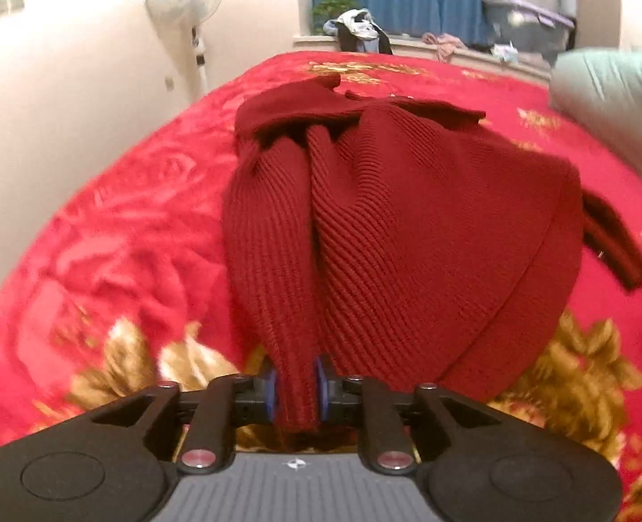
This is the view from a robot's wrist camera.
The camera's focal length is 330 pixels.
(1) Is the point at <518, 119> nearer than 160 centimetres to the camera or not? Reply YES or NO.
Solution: YES
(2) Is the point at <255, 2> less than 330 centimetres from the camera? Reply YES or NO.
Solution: YES
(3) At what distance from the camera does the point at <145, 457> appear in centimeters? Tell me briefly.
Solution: 5.2 centimetres, roughly.
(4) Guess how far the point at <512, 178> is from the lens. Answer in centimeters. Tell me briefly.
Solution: Looks like 29.0 centimetres.
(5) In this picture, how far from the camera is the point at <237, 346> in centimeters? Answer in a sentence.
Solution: It's about 21.5 centimetres away.
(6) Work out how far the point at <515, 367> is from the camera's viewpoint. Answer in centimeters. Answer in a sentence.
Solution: It's 18.3 centimetres away.
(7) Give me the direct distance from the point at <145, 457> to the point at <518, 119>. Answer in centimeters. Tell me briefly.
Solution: Close to 93.1 centimetres.
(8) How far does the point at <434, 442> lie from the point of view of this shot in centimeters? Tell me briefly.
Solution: Close to 7.0 centimetres.
